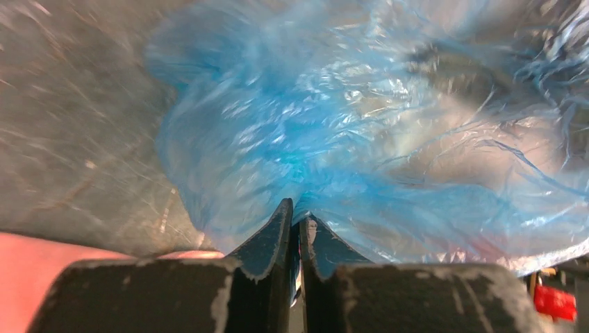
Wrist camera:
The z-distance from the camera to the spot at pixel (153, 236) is 21.2 cm.
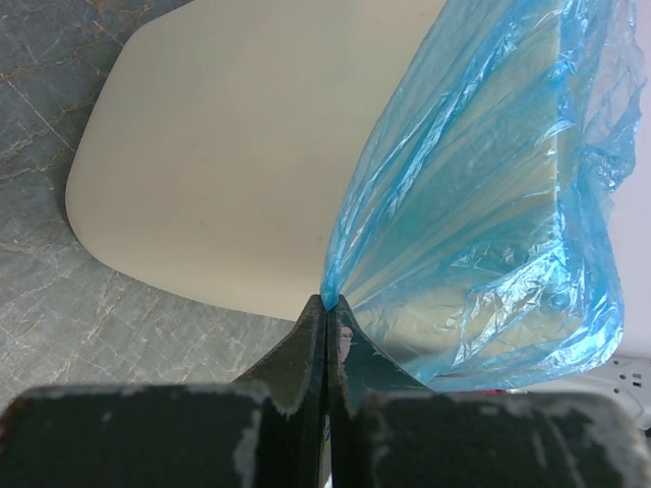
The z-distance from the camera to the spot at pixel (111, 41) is 28.7 cm.
